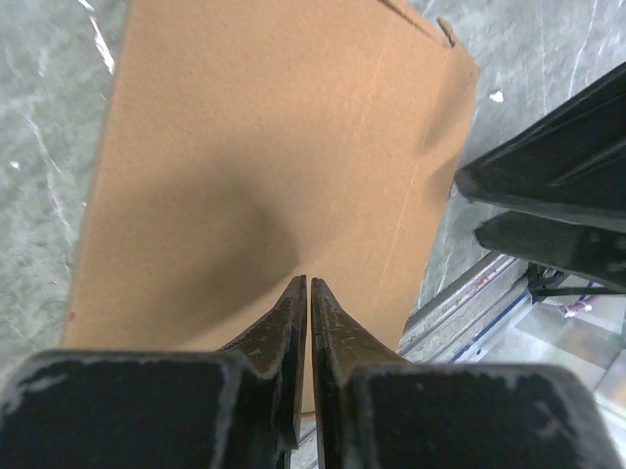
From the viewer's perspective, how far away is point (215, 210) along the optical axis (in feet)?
0.551

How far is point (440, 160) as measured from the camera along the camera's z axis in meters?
0.236

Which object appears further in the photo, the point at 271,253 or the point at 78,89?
the point at 271,253

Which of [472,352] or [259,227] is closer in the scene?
[259,227]

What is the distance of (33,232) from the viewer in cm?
13.7

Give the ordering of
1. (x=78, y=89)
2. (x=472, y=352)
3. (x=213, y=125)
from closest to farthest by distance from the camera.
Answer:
(x=78, y=89)
(x=213, y=125)
(x=472, y=352)

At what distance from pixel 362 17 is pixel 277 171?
0.085 metres

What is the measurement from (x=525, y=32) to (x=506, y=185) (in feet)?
0.590

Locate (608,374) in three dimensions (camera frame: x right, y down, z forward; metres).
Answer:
(0.464, 0.215, 0.591)

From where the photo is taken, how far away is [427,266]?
0.881 ft

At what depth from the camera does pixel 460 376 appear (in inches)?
1.30

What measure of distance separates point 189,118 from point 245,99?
0.082 ft

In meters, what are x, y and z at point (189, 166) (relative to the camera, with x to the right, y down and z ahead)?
(-0.051, -0.029, 0.158)

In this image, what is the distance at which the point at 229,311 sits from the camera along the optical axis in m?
0.177

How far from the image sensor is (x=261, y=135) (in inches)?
6.66

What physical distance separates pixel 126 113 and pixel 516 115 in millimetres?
268

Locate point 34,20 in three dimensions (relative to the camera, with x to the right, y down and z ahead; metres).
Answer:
(-0.089, -0.070, 0.122)

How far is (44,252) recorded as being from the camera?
14.0 centimetres

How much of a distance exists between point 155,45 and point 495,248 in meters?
0.202

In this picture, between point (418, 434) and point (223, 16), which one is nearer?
point (418, 434)

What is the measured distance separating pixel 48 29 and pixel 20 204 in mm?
60

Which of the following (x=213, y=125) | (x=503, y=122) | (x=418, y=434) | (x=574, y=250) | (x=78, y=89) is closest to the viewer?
(x=418, y=434)

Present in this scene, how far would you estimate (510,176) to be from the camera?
0.503 feet
